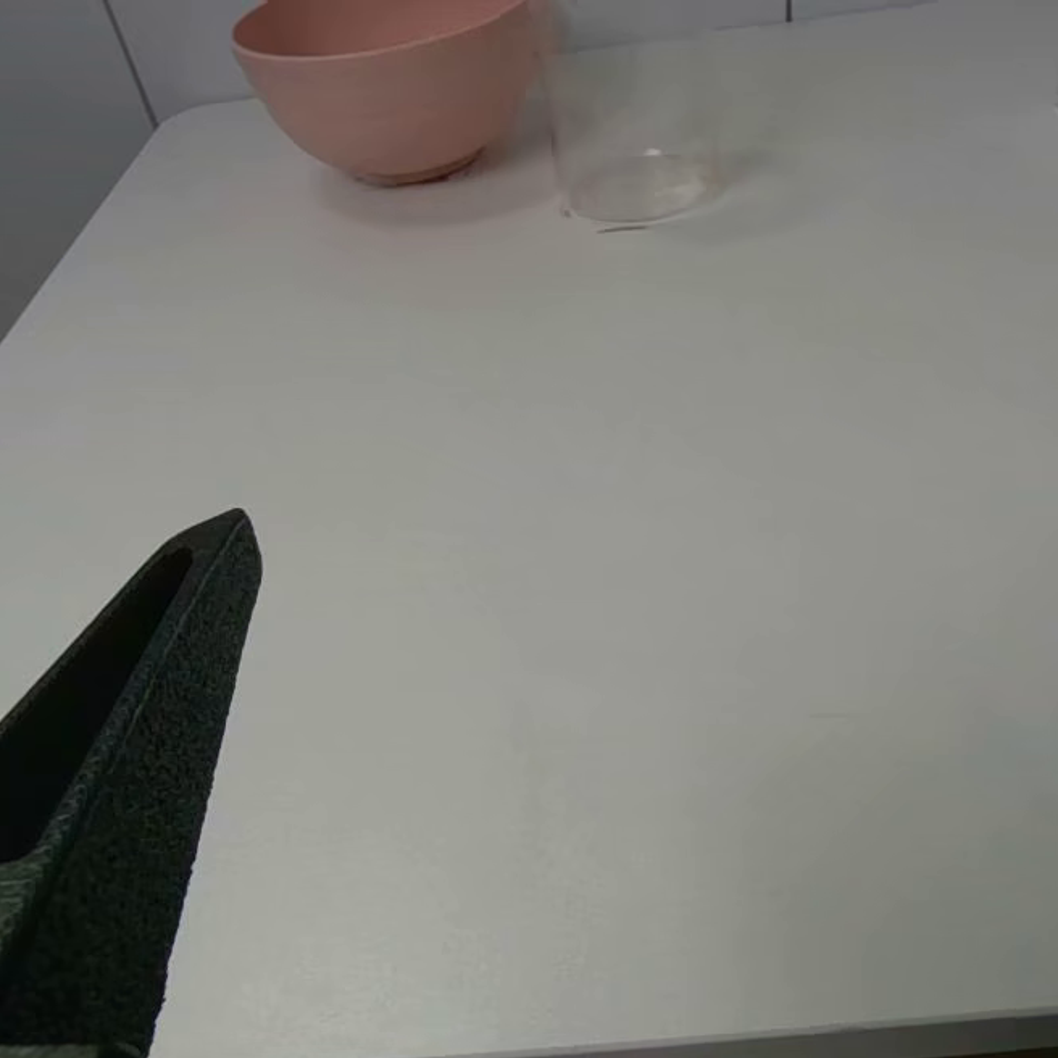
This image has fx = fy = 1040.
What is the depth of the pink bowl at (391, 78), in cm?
47.9
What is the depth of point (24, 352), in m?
0.45
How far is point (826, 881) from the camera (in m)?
0.23
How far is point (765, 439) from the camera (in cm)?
34.0
